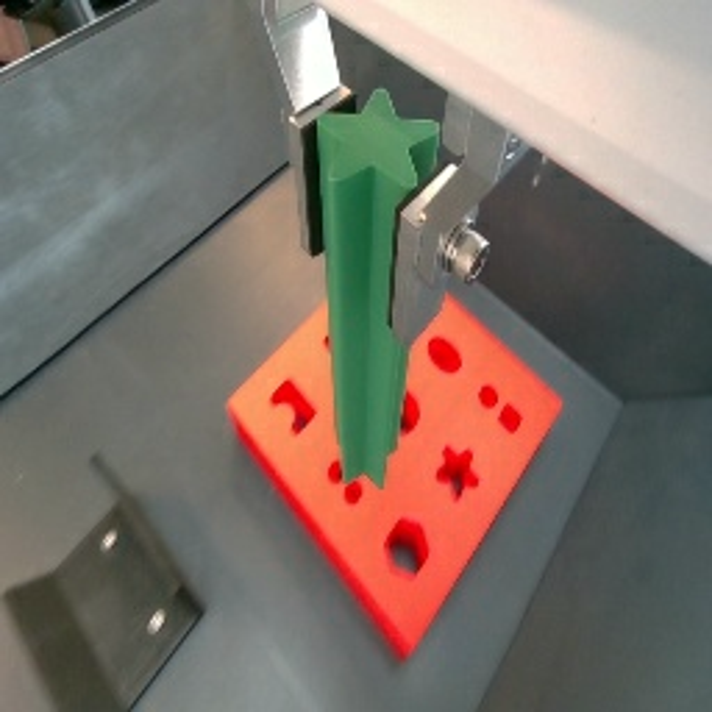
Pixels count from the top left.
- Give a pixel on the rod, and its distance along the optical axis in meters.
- column 371, row 279, 0.145 metres
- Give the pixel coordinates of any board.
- column 376, row 515
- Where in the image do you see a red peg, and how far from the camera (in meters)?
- The camera can't see the red peg from here.
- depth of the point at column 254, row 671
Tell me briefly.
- Roughly 0.364 metres.
